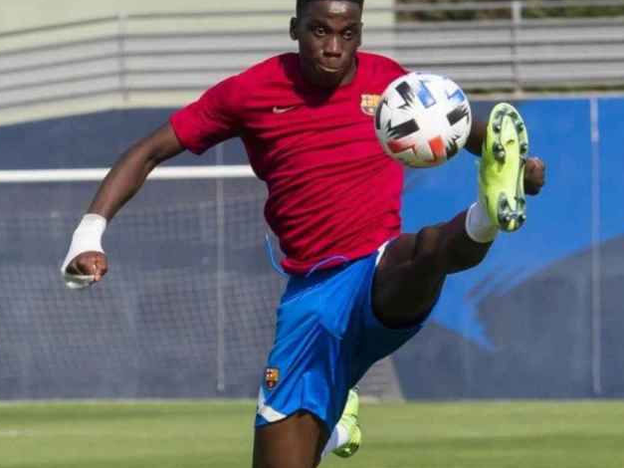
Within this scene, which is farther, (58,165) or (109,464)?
(58,165)

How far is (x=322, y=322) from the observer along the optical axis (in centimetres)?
831

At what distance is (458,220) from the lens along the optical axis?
298 inches

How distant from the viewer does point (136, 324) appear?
2184 centimetres

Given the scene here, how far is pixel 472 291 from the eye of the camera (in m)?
21.7

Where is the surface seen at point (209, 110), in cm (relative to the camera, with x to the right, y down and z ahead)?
(-42, -50, 843)

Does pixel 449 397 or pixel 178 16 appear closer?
pixel 449 397

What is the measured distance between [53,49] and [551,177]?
23.9 ft

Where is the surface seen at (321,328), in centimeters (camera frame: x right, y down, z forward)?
(4, 38, 831)

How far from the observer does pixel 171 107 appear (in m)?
23.1

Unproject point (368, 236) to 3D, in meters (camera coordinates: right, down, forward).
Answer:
(0.23, 0.01, 8.40)

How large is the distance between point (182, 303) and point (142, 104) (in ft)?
11.3

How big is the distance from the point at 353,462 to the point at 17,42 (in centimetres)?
1510

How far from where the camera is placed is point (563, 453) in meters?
14.3

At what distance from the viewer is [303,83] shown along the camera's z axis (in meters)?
8.47

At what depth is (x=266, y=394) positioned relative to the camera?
333 inches

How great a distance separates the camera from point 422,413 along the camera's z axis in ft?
62.8

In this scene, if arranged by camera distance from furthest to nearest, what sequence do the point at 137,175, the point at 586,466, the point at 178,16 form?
1. the point at 178,16
2. the point at 586,466
3. the point at 137,175

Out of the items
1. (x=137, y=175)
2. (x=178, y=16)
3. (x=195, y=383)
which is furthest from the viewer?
(x=178, y=16)

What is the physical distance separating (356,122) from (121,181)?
3.41 ft

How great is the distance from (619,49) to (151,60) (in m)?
5.63

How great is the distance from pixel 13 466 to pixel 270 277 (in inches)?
316

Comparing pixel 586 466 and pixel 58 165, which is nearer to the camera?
pixel 586 466
